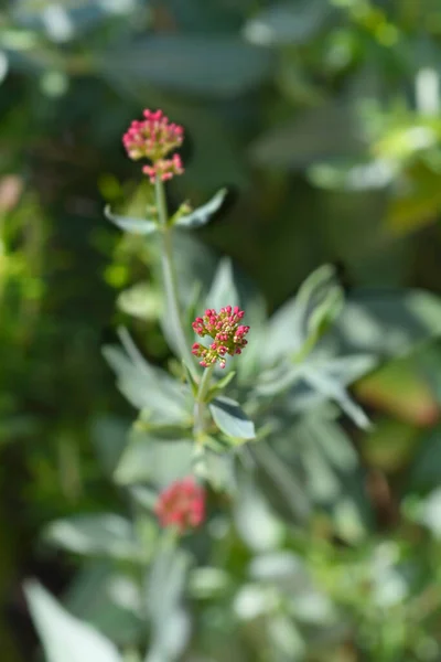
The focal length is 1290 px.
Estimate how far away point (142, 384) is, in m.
0.649
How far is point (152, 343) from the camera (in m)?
0.893
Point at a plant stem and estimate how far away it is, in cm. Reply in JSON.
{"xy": [171, 279], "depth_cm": 61.3}
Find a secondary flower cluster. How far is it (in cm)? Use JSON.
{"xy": [154, 145], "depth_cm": 59.0}
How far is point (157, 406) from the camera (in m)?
0.639
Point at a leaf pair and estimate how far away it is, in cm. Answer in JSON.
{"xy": [176, 222], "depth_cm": 60.6}
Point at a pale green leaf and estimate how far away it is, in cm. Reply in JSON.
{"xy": [203, 212], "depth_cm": 61.1}
